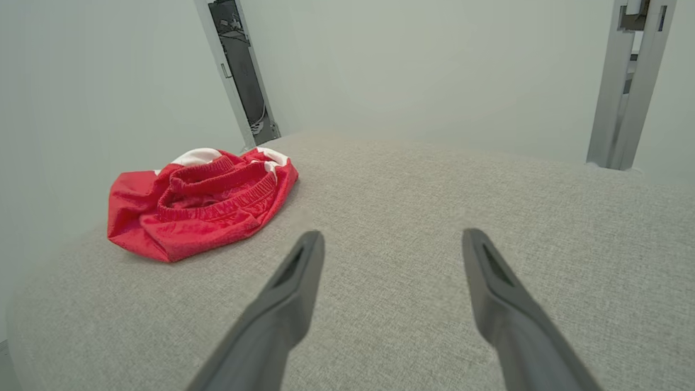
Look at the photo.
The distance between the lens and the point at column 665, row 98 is 506 mm.
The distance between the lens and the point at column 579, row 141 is 623 mm.
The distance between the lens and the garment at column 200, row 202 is 390 mm.
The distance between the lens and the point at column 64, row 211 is 775 mm.
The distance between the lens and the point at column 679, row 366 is 160 mm.
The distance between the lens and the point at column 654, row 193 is 299 mm.
